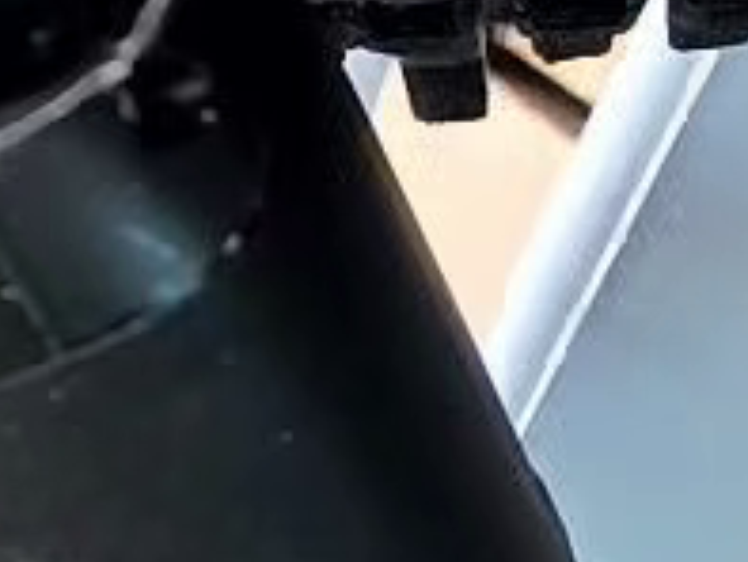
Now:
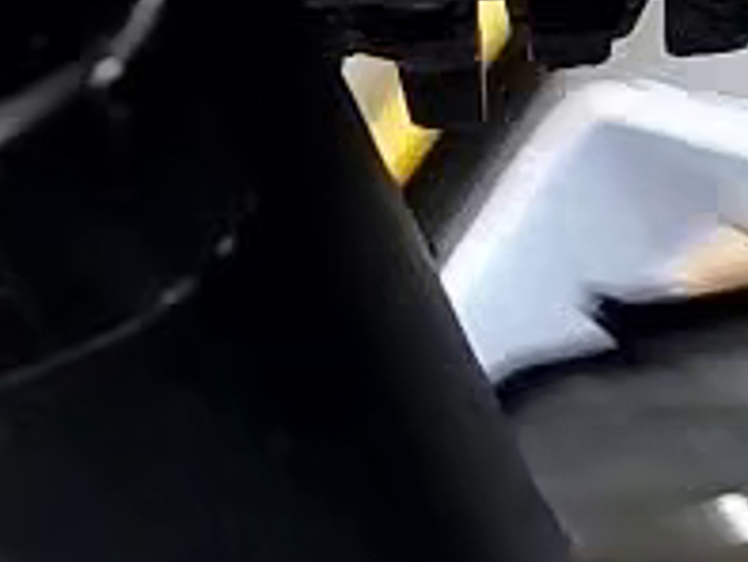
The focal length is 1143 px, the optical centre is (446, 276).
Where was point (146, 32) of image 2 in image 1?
on the gripper
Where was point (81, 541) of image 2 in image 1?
on the gripper
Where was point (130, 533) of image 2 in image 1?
on the gripper
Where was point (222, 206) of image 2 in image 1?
on the gripper
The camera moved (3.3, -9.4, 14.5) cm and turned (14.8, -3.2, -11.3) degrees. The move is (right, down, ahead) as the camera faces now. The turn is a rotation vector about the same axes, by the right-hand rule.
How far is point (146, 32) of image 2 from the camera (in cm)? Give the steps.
Same point in image 1: it moves with the camera, so can't triangulate
Depth ≈ 6.1 cm
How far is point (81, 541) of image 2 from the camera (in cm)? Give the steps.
Same point in image 1: it moves with the camera, so can't triangulate
Depth ≈ 7.0 cm
